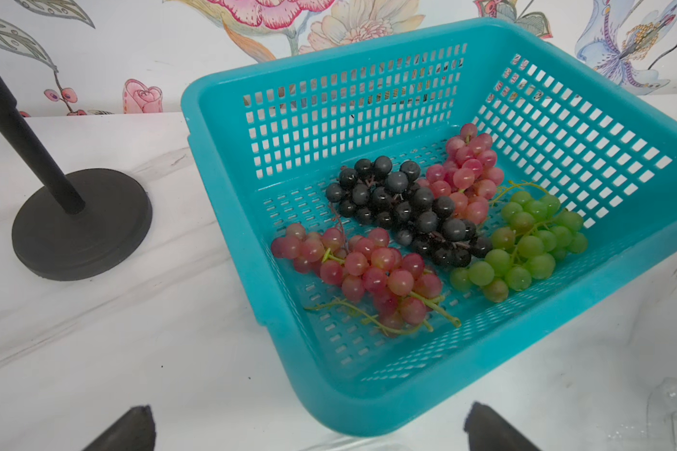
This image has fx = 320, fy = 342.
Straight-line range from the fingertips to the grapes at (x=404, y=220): 0.209 m.
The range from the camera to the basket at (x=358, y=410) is 0.133 m.
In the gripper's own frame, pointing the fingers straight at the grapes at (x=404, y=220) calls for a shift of 0.079 m right and 0.021 m down.
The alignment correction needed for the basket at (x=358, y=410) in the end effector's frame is 0.019 m right and 0.030 m down.
